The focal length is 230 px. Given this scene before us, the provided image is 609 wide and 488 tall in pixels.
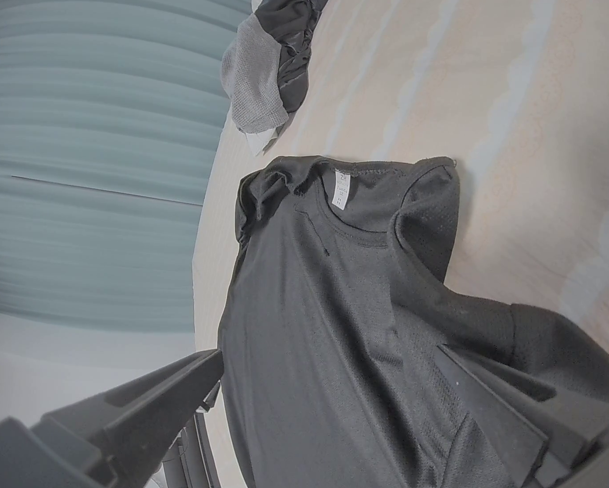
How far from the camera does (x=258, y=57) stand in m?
0.278

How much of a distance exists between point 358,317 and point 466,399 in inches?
4.02

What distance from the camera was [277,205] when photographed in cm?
29.6

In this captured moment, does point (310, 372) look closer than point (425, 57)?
No

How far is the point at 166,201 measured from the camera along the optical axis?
5.052 ft

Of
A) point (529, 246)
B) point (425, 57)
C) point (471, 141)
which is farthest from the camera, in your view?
point (425, 57)

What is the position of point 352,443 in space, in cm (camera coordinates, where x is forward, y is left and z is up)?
(14.3, -3.4, -15.5)

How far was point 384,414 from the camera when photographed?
123 millimetres

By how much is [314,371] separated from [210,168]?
160.8cm

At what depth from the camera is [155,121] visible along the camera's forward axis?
1.200 m

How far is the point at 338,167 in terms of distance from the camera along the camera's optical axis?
0.187 meters

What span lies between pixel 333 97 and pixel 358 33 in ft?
0.280

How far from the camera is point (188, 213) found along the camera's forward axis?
1655mm

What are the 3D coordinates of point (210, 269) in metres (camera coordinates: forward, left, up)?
(0.771, 0.324, -0.090)

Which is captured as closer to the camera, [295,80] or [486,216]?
[486,216]

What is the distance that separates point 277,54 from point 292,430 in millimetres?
506

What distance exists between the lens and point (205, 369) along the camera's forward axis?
81mm

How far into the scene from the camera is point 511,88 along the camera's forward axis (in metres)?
0.079

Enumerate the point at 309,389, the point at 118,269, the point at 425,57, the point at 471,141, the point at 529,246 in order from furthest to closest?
the point at 118,269 → the point at 309,389 → the point at 425,57 → the point at 471,141 → the point at 529,246

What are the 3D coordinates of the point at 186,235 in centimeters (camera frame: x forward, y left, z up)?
(175.9, 94.8, 6.6)

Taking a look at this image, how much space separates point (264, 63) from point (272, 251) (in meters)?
0.276

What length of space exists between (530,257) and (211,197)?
1088 mm
